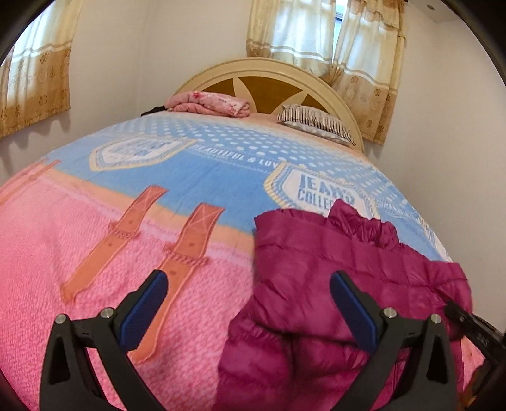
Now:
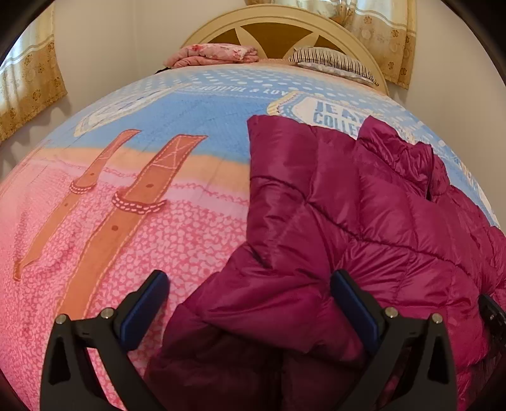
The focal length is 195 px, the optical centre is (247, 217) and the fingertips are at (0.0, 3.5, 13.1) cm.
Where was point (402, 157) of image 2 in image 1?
[358, 230]
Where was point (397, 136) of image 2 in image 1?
[357, 214]
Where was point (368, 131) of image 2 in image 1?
[336, 211]
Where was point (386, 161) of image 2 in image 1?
[346, 234]
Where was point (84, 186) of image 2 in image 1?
[126, 231]
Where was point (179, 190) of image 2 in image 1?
[216, 251]
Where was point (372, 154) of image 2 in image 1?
[336, 229]
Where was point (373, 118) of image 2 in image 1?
[340, 200]
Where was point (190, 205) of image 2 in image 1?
[227, 262]
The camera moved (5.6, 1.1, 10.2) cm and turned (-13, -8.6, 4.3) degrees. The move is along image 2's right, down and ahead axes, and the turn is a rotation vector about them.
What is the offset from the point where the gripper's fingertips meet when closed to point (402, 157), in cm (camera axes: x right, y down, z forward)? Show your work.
Same point in image 1: (358, 230)
Lens distortion: too large to triangulate
Depth by eye ~ 17.2 cm
Right of the camera ~ 18.7 cm
Down from the camera ~ -7.2 cm
Offset = (right, down, depth) - fingertips = (18.7, -7.2, 17.2) - (0.0, 3.5, 13.1) = (18.7, -10.7, 4.1) cm
Between the fingers? no
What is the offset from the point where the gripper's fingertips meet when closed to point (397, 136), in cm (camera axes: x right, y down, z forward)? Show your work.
Same point in image 1: (357, 214)
Lens distortion: too large to triangulate
Depth by eye ~ 17.9 cm
Right of the camera ~ 19.3 cm
Down from the camera ~ -10.4 cm
Offset = (right, down, depth) - fingertips = (19.3, -10.4, 17.9) - (0.0, 3.5, 13.1) = (19.3, -13.9, 4.8) cm
Between the fingers? no
